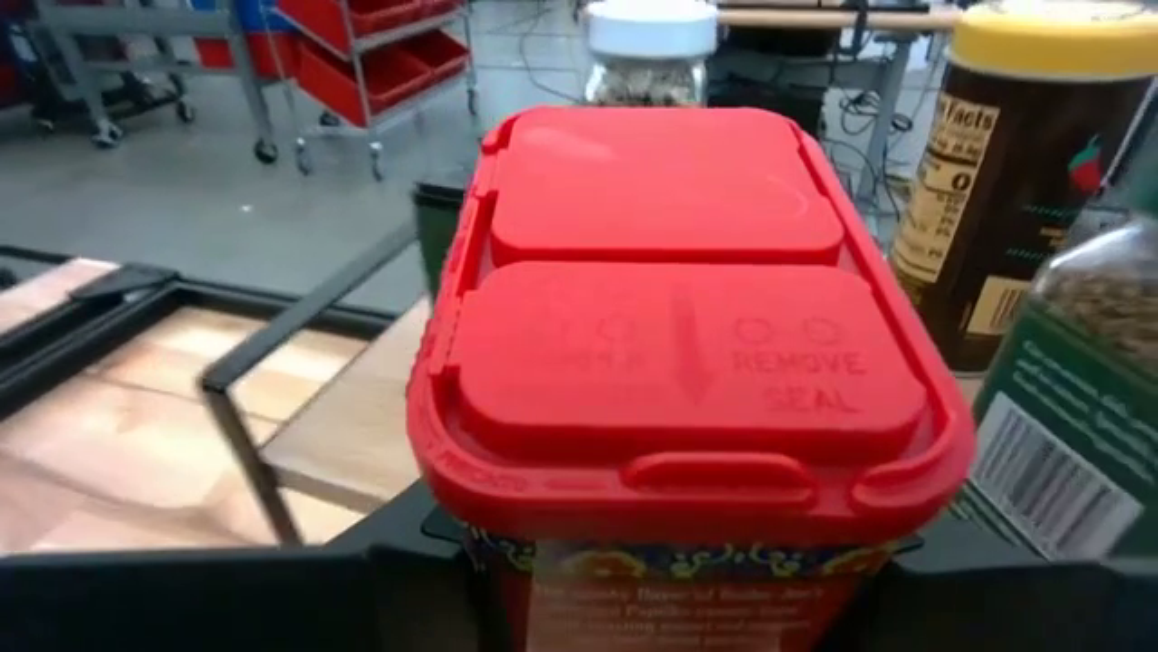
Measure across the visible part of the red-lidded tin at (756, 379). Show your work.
Actual span ≈ 5.1 cm
Edge pixels: (409, 379), (954, 379)
Span in the image = 954 - 409 = 545 px
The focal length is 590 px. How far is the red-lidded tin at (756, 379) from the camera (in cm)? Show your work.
Depth = focal length × actual span / span in the image = 590 × 5.1 / 545 = 5.5 cm
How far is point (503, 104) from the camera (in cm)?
368.1
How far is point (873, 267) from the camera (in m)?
0.063
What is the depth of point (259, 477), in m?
0.179
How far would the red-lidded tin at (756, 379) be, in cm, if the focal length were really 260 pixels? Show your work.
Depth = focal length × actual span / span in the image = 260 × 5.1 / 545 = 2.4 cm
